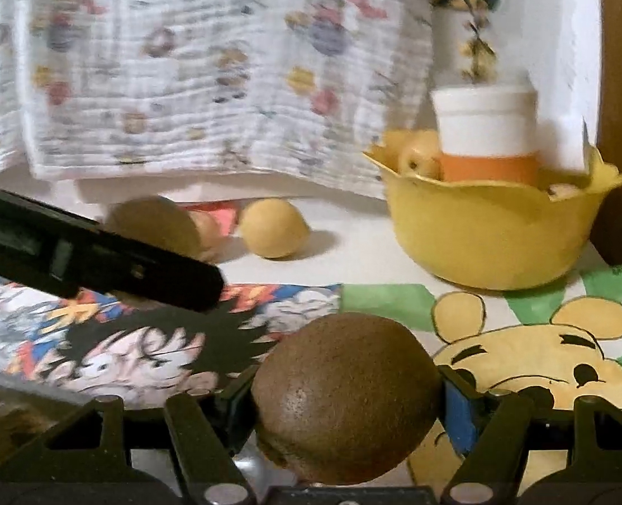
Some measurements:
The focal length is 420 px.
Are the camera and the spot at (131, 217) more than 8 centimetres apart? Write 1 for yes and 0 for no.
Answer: 1
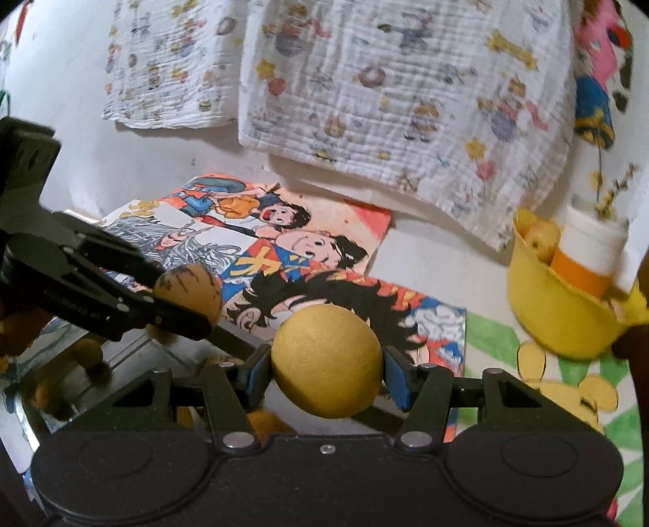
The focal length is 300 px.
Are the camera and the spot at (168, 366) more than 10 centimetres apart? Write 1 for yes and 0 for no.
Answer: 1
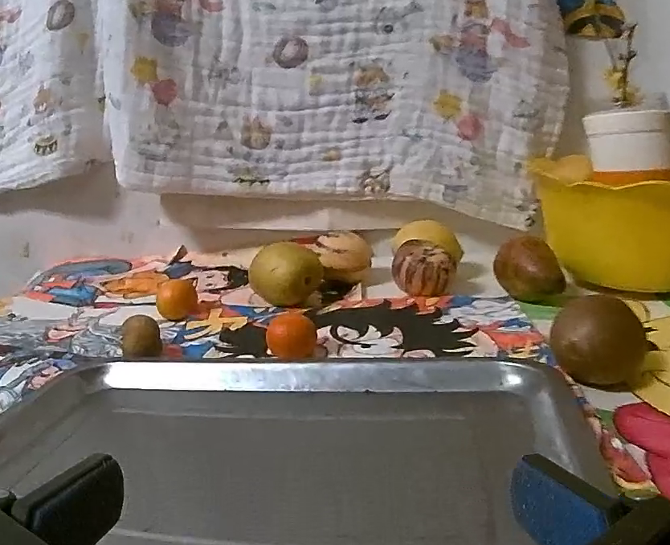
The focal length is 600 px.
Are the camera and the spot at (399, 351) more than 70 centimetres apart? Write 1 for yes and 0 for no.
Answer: 0
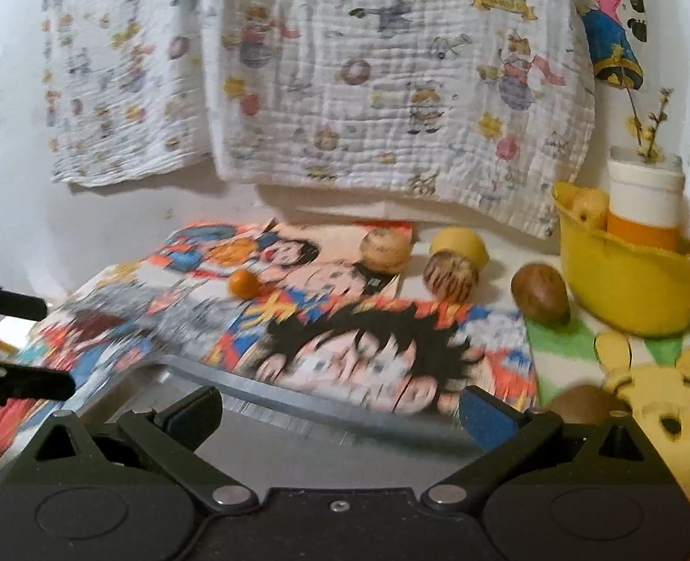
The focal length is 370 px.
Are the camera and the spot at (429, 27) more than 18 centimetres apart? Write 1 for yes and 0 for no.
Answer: 1
